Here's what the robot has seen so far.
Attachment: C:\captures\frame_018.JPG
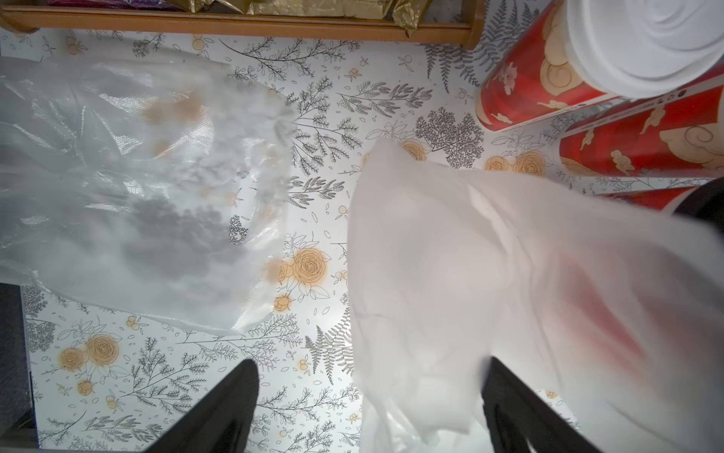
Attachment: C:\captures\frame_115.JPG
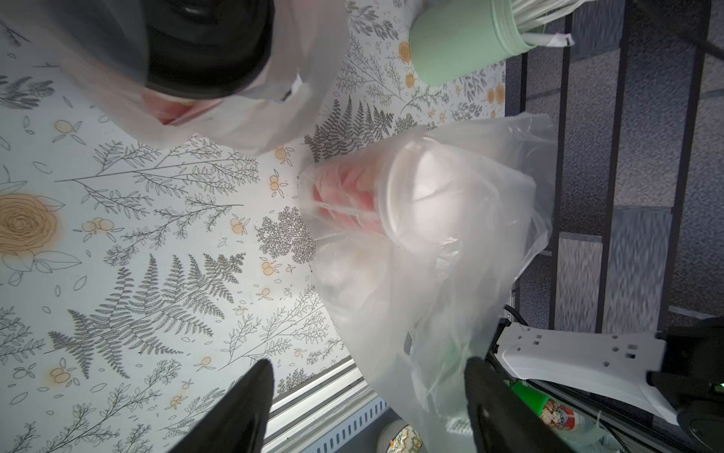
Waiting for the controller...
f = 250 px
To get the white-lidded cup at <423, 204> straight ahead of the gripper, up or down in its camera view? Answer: Up
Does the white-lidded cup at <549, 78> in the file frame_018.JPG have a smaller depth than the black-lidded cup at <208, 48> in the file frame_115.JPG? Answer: No
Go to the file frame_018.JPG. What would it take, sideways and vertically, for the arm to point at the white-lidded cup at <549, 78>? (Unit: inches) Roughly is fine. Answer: 5 in right; 4 in up
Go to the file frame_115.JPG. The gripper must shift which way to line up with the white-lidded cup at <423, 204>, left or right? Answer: Right
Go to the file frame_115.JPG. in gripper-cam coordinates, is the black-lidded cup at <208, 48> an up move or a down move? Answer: Up
